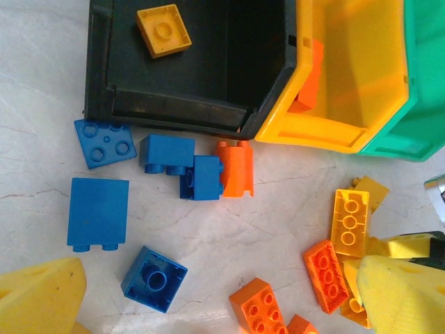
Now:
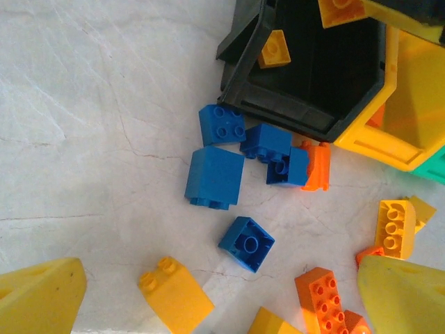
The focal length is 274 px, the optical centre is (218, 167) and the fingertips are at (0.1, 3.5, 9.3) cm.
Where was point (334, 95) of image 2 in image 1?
[247, 81]
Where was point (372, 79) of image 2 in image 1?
[281, 60]
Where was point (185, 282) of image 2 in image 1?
out of view
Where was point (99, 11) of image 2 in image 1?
out of view
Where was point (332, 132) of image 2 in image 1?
[248, 128]
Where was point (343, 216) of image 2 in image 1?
[283, 215]
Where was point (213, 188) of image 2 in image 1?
[88, 230]
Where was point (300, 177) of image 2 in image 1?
[210, 190]
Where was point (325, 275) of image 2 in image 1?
[259, 292]
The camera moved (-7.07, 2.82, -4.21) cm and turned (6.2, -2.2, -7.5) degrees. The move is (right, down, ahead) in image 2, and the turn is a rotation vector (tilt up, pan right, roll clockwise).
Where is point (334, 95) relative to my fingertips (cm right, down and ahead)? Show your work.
In image 1: (247, 81)
Lens distortion: small
With the camera's turn undone = (247, 81) rotated by (-6.2, 2.2, 7.5) degrees = (266, 117)
Parallax in x = 266 − 334 = -68 px
Pixels from centre = 266 − 218 = 48 px
Depth = (focal length × move right − pixels from centre × move ahead) / parallax = (274 × (-7.07) − 48 × (-4.21)) / (-68) = (-1937.18 − (-202.08)) / (-68) = -1735.1 / (-68) = 25.5 cm
Right of the camera = (x − centre x) × depth / focal length = (334 − 218) × 25.5 / 274 = 10.8 cm
Down from the camera = (y − centre y) × depth / focal length = (95 − 167) × 25.5 / 274 = -6.7 cm
Offset = (right, down, depth) − fingertips = (10.8, -6.7, 25.5) − (0.1, 3.5, 9.3) = (10.7, -10.2, 16.2) cm
Is that point where the fingertips would close? no
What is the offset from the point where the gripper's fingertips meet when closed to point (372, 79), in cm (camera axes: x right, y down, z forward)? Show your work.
In image 1: (281, 60)
Lens distortion: small
With the camera's turn undone = (281, 60) rotated by (-6.2, 2.2, 7.5) degrees = (301, 101)
Parallax in x = 301 − 372 = -71 px
Pixels from centre = 301 − 218 = 83 px
Depth = (focal length × move right − pixels from centre × move ahead) / parallax = (274 × (-7.07) − 83 × (-4.21)) / (-71) = (-1937.18 − (-349.43)) / (-71) = -1587.75 / (-71) = 22.4 cm
Right of the camera ≈ 12.7 cm
Down from the camera ≈ -7.3 cm
Offset = (right, down, depth) − fingertips = (12.7, -7.3, 22.4) − (0.1, 3.5, 9.3) = (12.6, -10.8, 13.1) cm
Is that point where the fingertips would close? no
